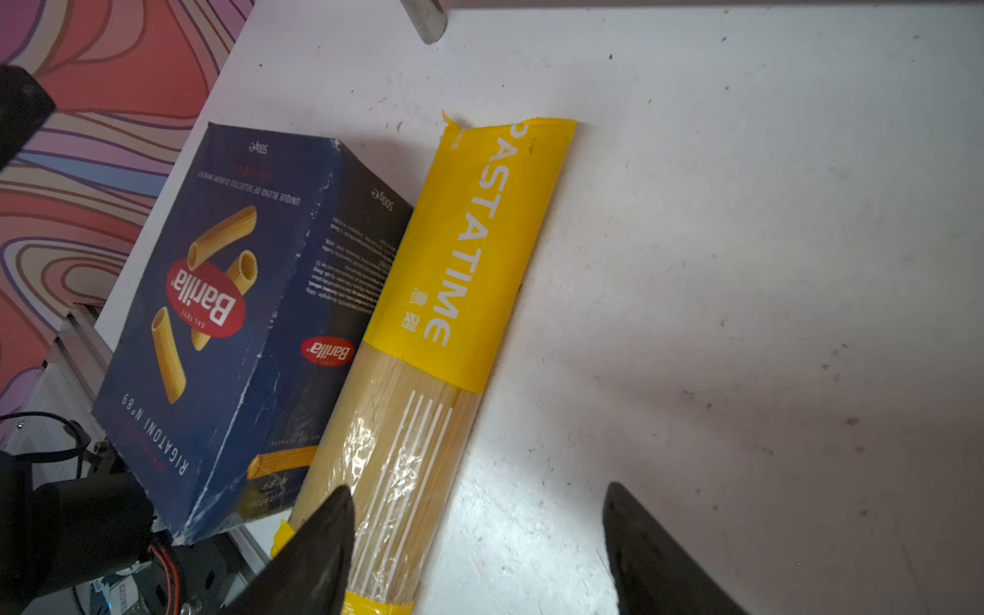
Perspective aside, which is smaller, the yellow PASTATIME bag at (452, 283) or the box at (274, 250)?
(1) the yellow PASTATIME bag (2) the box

1

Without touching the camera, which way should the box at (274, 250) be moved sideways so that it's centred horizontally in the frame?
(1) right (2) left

1

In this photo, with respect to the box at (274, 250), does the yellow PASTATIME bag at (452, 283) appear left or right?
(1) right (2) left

1

